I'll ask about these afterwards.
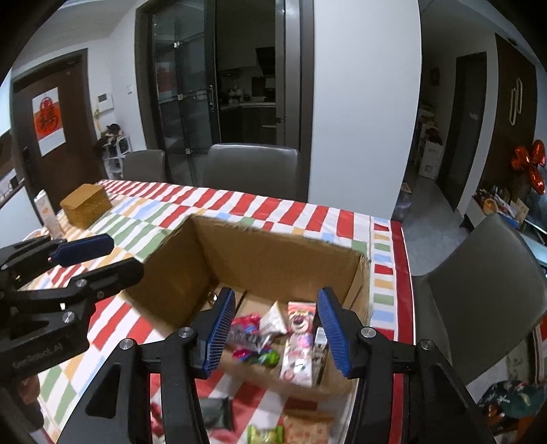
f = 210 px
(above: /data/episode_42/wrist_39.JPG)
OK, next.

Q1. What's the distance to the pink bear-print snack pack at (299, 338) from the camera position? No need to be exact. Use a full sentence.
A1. The pink bear-print snack pack at (299, 338) lies at roughly 25 cm from the camera.

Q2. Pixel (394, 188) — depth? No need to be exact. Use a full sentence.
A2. The photo places pixel (394, 188) at a depth of 114 cm.

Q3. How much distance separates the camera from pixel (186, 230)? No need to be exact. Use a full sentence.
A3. The distance between the camera and pixel (186, 230) comes out to 26 cm.

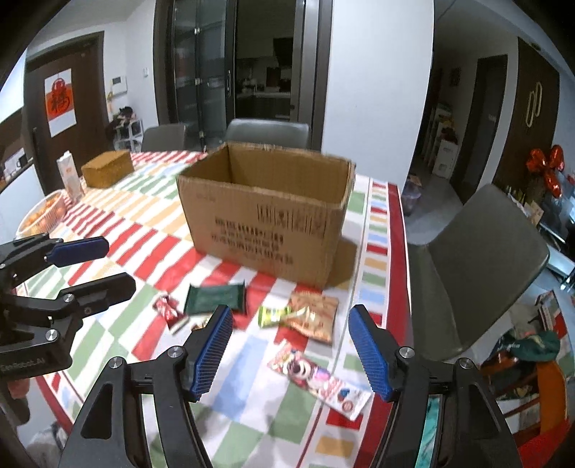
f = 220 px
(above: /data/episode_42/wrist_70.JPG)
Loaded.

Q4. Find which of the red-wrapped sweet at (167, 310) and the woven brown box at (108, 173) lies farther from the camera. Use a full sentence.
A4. Between the red-wrapped sweet at (167, 310) and the woven brown box at (108, 173), the more distant from the lens is the woven brown box.

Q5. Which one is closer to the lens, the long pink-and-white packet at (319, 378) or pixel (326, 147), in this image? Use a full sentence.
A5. In the comparison between the long pink-and-white packet at (319, 378) and pixel (326, 147), the closer to the camera is the long pink-and-white packet at (319, 378).

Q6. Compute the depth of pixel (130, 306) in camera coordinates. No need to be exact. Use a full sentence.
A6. The photo places pixel (130, 306) at a depth of 27 cm.

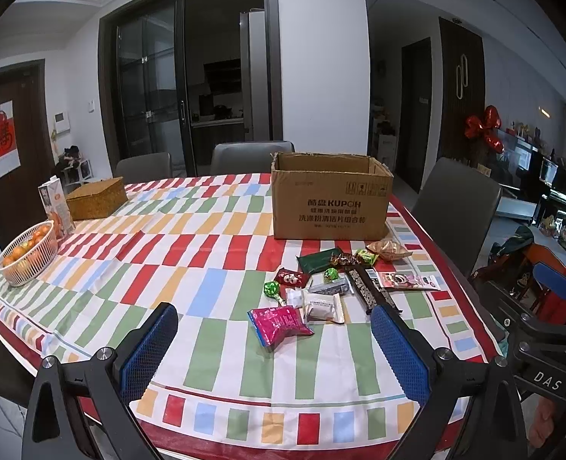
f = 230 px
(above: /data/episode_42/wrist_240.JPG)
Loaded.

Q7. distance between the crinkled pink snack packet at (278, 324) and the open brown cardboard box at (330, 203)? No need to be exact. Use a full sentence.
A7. Taking depth into account, the crinkled pink snack packet at (278, 324) and the open brown cardboard box at (330, 203) are 25 cm apart.

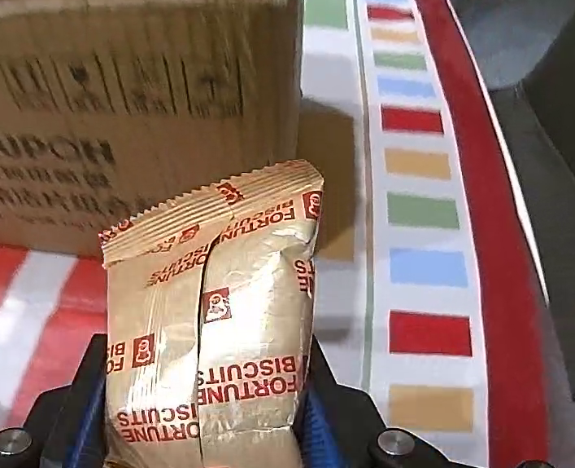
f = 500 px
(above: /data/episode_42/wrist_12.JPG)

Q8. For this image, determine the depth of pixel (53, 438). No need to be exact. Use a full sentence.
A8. The camera depth at pixel (53, 438) is 8 cm.

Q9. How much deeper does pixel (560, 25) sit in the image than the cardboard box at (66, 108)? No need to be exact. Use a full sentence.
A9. Pixel (560, 25) is more remote from the camera than the cardboard box at (66, 108) by 172 cm.

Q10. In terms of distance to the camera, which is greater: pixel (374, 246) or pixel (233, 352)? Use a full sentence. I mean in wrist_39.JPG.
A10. Between pixel (374, 246) and pixel (233, 352), the one lying at greater depth is pixel (374, 246).

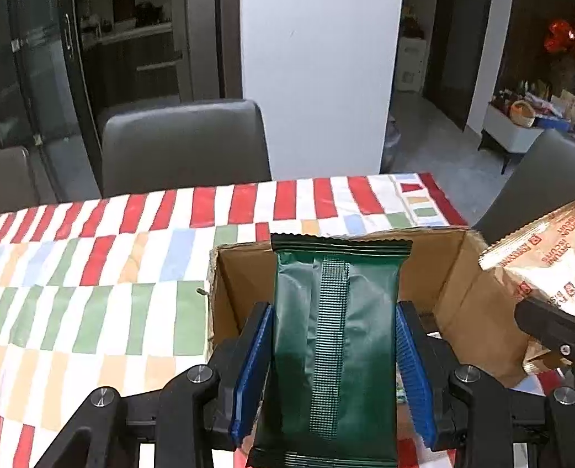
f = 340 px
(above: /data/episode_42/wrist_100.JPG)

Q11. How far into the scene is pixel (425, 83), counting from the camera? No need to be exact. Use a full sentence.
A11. As far as I can tell, pixel (425, 83) is 304 cm from the camera.

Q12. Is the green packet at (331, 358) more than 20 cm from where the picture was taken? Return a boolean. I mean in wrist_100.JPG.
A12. false

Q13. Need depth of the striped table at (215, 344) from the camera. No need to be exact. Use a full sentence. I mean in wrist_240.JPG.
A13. Relative to the camera, the striped table at (215, 344) sits at a depth of 27 cm.

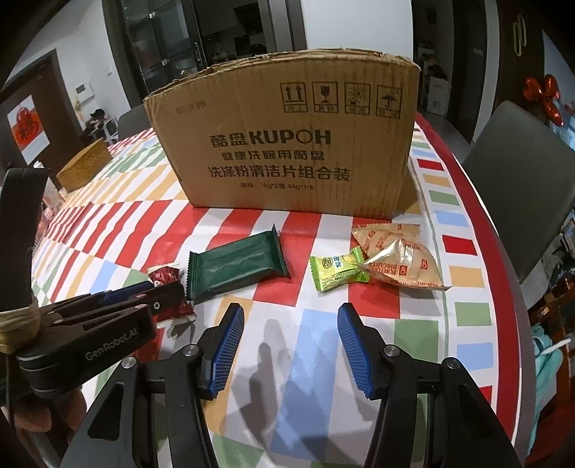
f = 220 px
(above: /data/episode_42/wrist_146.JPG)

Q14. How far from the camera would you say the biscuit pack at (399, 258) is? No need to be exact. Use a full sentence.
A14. The biscuit pack at (399, 258) sits 13 cm from the camera.

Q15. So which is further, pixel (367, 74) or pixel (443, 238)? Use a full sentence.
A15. Looking at pixel (367, 74) and pixel (443, 238), the one further back is pixel (443, 238).

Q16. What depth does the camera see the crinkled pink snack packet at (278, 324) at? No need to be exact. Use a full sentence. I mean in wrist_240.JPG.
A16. The estimated depth of the crinkled pink snack packet at (278, 324) from the camera is 27 cm.

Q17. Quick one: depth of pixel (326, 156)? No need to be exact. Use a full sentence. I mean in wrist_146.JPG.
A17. Measured from the camera, pixel (326, 156) is 16 cm away.

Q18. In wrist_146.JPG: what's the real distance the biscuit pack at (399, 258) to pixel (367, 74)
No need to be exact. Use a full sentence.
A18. The actual distance between the biscuit pack at (399, 258) and pixel (367, 74) is close to 12 cm.

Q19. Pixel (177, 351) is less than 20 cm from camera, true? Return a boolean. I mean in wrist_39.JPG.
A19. true

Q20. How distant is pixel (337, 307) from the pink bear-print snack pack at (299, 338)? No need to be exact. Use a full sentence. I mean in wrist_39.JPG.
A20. Between the pink bear-print snack pack at (299, 338) and pixel (337, 307), the distance is 18 cm.

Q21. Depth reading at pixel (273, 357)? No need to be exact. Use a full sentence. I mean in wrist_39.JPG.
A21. The z-distance from the camera to pixel (273, 357) is 24 cm.

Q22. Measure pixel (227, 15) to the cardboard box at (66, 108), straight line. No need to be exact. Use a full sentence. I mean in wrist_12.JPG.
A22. A straight line from pixel (227, 15) to the cardboard box at (66, 108) would be 7 cm long.

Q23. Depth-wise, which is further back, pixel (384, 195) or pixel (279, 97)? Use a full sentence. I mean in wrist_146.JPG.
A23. Of pixel (384, 195) and pixel (279, 97), the one sitting further away is pixel (384, 195).

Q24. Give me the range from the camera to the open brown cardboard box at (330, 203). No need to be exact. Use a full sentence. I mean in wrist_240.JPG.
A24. The distance between the lens and the open brown cardboard box at (330, 203) is 43 cm.

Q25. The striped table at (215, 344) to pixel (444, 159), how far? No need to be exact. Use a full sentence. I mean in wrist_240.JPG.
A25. The real-world distance between the striped table at (215, 344) and pixel (444, 159) is approximately 101 cm.

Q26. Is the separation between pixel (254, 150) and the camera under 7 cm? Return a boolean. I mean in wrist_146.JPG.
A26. false

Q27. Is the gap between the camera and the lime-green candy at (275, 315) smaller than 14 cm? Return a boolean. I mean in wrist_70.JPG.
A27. false

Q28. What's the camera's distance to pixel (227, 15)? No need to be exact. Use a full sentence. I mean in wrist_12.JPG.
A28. Measured from the camera, pixel (227, 15) is 12 cm away.

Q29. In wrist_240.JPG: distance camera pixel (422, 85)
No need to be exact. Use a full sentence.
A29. The camera is separated from pixel (422, 85) by 219 cm.

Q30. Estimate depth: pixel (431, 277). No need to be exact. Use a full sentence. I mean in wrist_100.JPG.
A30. The range from the camera to pixel (431, 277) is 32 cm.

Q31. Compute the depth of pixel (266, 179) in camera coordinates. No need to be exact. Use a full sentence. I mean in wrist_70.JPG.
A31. Seen from the camera, pixel (266, 179) lies at a depth of 39 cm.

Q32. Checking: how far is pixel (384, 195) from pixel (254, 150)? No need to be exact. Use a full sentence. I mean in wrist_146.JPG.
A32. Between pixel (384, 195) and pixel (254, 150), the distance is 12 cm.

